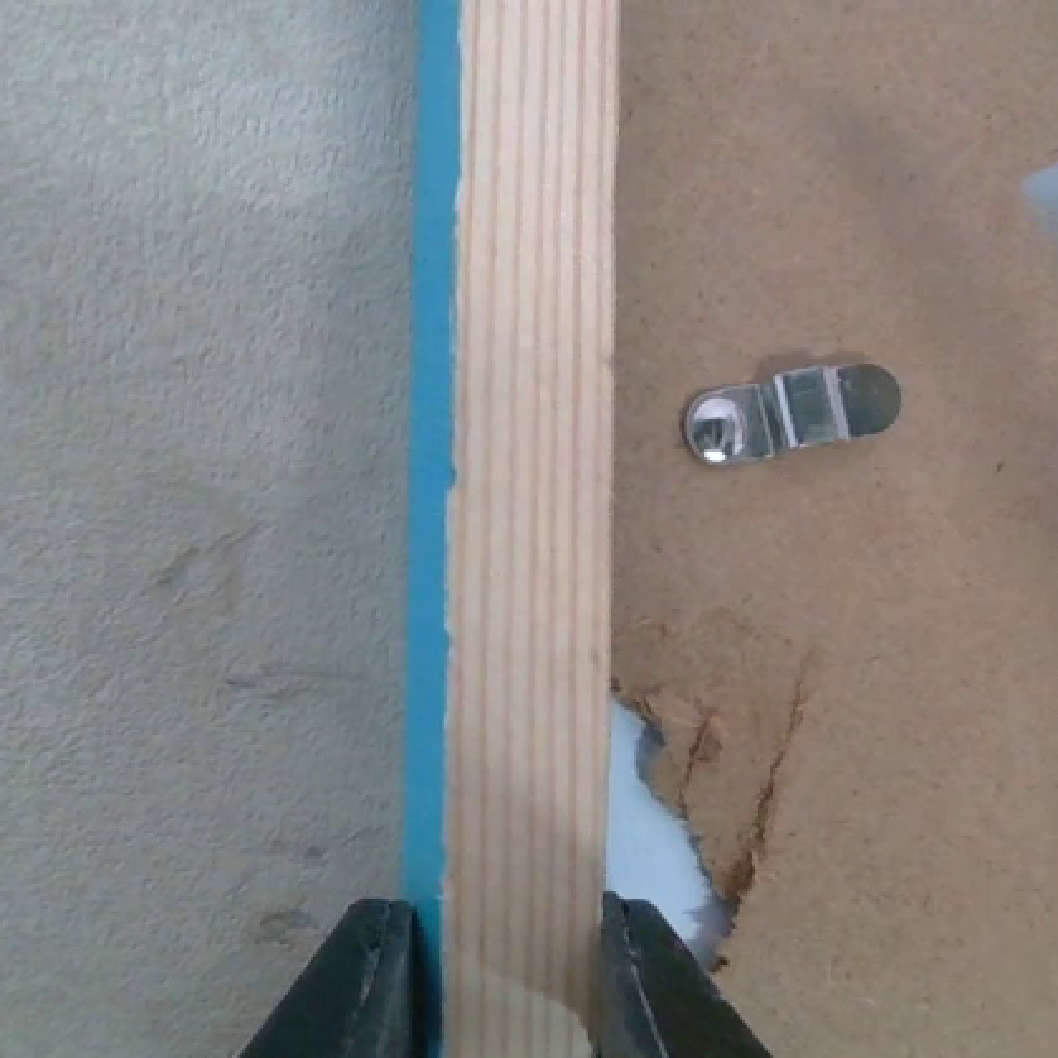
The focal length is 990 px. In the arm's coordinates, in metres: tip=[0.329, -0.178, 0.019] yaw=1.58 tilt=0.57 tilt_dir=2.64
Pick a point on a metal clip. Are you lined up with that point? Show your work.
Metal clip: pixel (791, 412)
Where the gripper would land: (506, 958)
Error right in the picture ≈ 0.028 m
Error up in the picture ≈ 0.054 m
Picture right, in the arm's axes = (cos(yaw), sin(yaw)) = (cos(1.58), sin(1.58)) = (-0.009, 1.000)
Picture up, in the arm's axes = (-sin(yaw), cos(yaw)) = (-1.000, -0.009)
Move = error right * picture right + error up * picture up = 0.028 * (-0.009, 1.000) + 0.054 * (-1.000, -0.009) = (-0.054, 0.028) m
Goal = tip + move = (0.329, -0.178) + (-0.054, 0.028) = (0.275, -0.150) m
Distance to move = sqrt((-0.054)^2 + 0.028^2) = 0.061 m
Lined up (within 0.02 m)? 0.061 >= 0.02, so no
